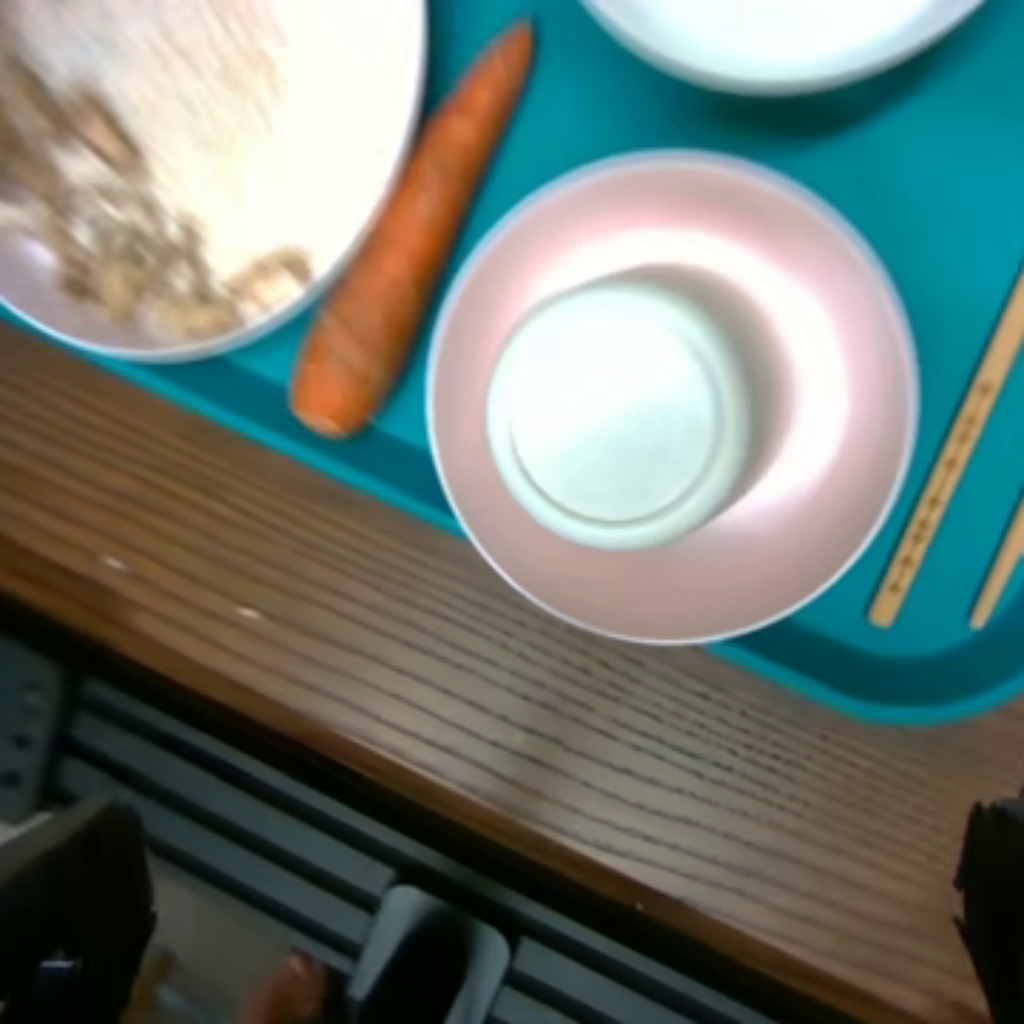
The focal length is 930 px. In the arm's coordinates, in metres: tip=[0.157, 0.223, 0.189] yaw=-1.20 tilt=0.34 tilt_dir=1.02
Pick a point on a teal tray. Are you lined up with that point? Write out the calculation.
Teal tray: pixel (934, 146)
Where the gripper would land: (680, 556)
Offset right in the image ≈ 0.062 m
Offset up in the image ≈ 0.107 m
Image right, in the arm's axes = (cos(yaw), sin(yaw)) = (cos(-1.20), sin(-1.20)) = (0.362, -0.932)
Image up, in the arm's axes = (-sin(yaw), cos(yaw)) = (0.932, 0.362)
Move = offset right * image right + offset up * image up = 0.062 * (0.362, -0.932) + 0.107 * (0.932, 0.362) = (0.122, -0.019) m
Target = tip + move = (0.157, 0.223) + (0.122, -0.019) = (0.279, 0.204) m
Length of the move = sqrt(0.122^2 + (-0.019)^2) = 0.123 m
Lined up (within 0.02 m)? 0.123 >= 0.02, so no
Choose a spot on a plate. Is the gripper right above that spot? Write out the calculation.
Plate: pixel (692, 214)
Where the gripper would land: (680, 556)
Offset right in the image ≈ 0.002 m
Offset up in the image ≈ 0.084 m
Image right, in the arm's axes = (cos(yaw), sin(yaw)) = (cos(-1.20), sin(-1.20)) = (0.362, -0.932)
Image up, in the arm's axes = (-sin(yaw), cos(yaw)) = (0.932, 0.362)
Move = offset right * image right + offset up * image up = 0.002 * (0.362, -0.932) + 0.084 * (0.932, 0.362) = (0.079, 0.029) m
Target = tip + move = (0.157, 0.223) + (0.079, 0.029) = (0.236, 0.252) m
Length of the move = sqrt(0.079^2 + 0.029^2) = 0.084 m
Lined up (within 0.02 m)? 0.084 >= 0.02, so no
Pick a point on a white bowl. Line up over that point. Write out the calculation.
White bowl: pixel (763, 46)
Where the gripper would land: (680, 556)
Offset right in the image ≈ 0.016 m
Offset up in the image ≈ 0.122 m
Image right, in the arm's axes = (cos(yaw), sin(yaw)) = (cos(-1.20), sin(-1.20)) = (0.362, -0.932)
Image up, in the arm's axes = (-sin(yaw), cos(yaw)) = (0.932, 0.362)
Move = offset right * image right + offset up * image up = 0.016 * (0.362, -0.932) + 0.122 * (0.932, 0.362) = (0.119, 0.029) m
Target = tip + move = (0.157, 0.223) + (0.119, 0.029) = (0.276, 0.252) m
Length of the move = sqrt(0.119^2 + 0.029^2) = 0.122 m
Lined up before moving (within 0.02 m)? 0.122 >= 0.02, so no
